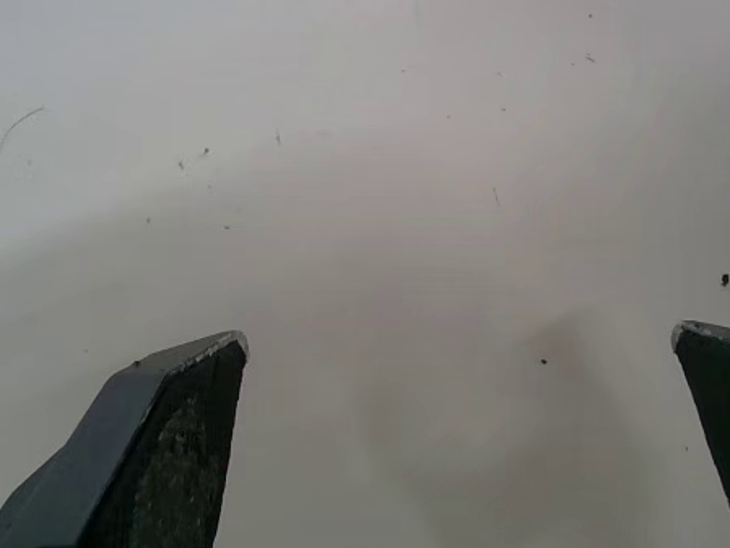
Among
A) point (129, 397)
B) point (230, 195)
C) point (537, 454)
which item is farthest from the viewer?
point (230, 195)

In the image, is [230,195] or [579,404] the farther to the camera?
[230,195]

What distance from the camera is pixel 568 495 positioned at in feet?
0.361

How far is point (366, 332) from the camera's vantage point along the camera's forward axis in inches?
5.12

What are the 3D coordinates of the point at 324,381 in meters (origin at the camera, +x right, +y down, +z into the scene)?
(-0.007, 0.021, 0.124)

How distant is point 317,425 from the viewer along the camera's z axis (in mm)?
119

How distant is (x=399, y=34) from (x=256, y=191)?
6.6 centimetres

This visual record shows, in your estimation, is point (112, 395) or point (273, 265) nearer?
point (112, 395)

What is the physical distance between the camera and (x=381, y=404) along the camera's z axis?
122mm

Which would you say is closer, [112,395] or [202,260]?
[112,395]

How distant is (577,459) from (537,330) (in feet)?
0.089

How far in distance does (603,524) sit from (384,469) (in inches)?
1.53

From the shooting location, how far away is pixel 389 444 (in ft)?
0.385

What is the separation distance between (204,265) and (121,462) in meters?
0.080

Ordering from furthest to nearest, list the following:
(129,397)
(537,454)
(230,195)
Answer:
1. (230,195)
2. (537,454)
3. (129,397)

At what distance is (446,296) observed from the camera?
0.134 m

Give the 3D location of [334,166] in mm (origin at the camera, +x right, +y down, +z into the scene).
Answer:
(-7, -25, 155)

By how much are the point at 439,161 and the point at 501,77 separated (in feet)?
0.116

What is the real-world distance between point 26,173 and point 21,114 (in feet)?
0.068

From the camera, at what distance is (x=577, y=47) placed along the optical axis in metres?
0.178

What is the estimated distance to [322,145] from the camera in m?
0.159

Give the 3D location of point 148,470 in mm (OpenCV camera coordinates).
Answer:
(-22, 20, 67)

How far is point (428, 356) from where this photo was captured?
0.417 feet
